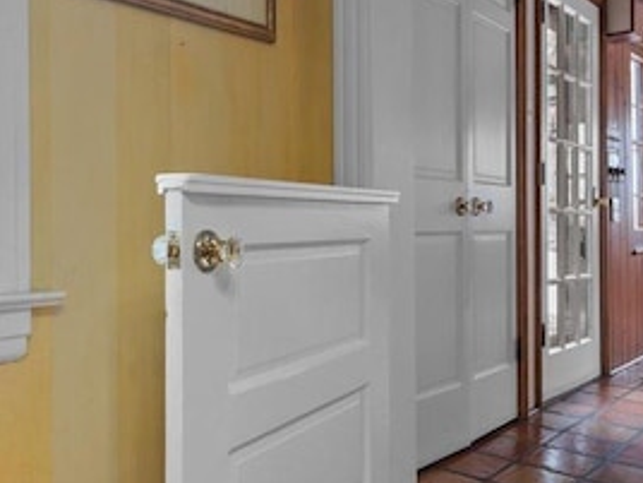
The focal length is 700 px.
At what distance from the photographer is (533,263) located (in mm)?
3076

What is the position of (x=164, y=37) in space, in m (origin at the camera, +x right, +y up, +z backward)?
(-0.37, 0.48, -1.64)

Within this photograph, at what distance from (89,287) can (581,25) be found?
3106 mm

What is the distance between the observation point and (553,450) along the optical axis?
2.61 metres

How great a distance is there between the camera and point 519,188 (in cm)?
302

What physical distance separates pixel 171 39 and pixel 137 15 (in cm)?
10

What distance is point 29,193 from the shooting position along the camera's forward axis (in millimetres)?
1405

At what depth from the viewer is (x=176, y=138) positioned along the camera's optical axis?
167 centimetres

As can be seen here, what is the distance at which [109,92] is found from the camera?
1.54 metres

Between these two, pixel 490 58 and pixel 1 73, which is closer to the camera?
pixel 1 73

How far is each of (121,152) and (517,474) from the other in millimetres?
1687

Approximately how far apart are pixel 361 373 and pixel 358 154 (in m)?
0.58

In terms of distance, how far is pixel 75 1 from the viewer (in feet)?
4.85

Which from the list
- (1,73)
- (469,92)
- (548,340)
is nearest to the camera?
(1,73)

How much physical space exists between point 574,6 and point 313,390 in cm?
288

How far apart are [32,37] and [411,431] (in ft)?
4.51

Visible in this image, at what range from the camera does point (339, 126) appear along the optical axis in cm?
190

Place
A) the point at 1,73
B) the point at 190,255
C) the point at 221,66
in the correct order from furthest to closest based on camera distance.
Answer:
1. the point at 221,66
2. the point at 1,73
3. the point at 190,255

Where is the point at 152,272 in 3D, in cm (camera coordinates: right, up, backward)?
(-40, -7, -165)

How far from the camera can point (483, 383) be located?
108 inches

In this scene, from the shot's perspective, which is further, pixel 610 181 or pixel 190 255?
pixel 610 181

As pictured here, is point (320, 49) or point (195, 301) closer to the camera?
point (195, 301)

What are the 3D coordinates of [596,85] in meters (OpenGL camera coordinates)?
(1.50, 0.85, -3.78)
